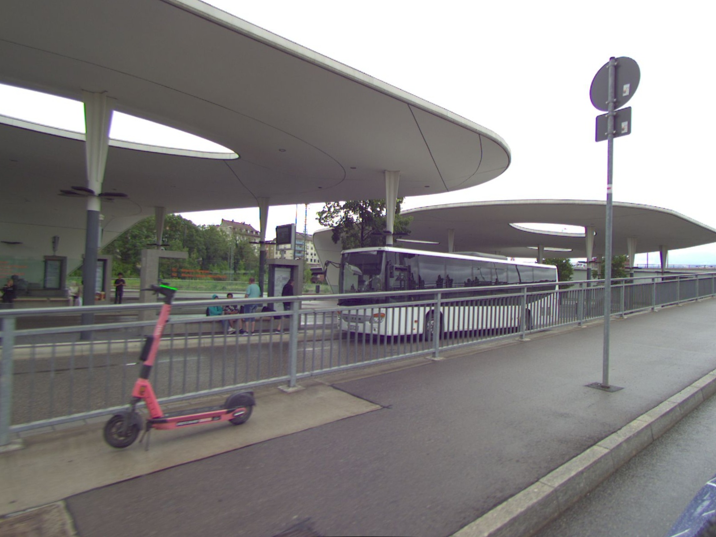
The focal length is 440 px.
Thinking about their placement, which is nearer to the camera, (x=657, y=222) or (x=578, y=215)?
(x=578, y=215)

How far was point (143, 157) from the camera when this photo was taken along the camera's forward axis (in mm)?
21106

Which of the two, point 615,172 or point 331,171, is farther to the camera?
point 331,171

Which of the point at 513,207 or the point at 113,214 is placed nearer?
the point at 513,207

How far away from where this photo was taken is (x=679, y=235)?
40145mm

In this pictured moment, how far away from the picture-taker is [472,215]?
3336 centimetres

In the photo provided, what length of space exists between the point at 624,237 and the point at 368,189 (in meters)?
32.2

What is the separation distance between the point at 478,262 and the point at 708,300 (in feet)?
26.1

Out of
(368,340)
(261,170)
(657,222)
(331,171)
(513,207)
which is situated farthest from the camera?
(657,222)

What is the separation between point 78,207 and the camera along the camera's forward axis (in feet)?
114

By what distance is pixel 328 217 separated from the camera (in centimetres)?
3364

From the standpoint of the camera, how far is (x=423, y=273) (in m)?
17.5

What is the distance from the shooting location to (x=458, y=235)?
44964 mm

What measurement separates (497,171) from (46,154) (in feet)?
68.3

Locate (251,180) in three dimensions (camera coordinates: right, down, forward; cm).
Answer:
(-564, -448, 2352)

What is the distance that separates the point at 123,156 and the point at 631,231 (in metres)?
38.4

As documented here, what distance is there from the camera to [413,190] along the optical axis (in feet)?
79.6

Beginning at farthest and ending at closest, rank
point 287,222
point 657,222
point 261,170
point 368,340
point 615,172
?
1. point 657,222
2. point 261,170
3. point 287,222
4. point 368,340
5. point 615,172

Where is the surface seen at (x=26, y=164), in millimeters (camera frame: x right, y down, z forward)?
(-15679, -4751, 21221)

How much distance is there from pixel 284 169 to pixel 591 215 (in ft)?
73.7

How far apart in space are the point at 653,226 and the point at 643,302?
2786 cm

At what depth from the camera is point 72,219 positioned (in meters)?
38.4

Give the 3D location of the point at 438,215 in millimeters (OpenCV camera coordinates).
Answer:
(6394, -3996, 34975)
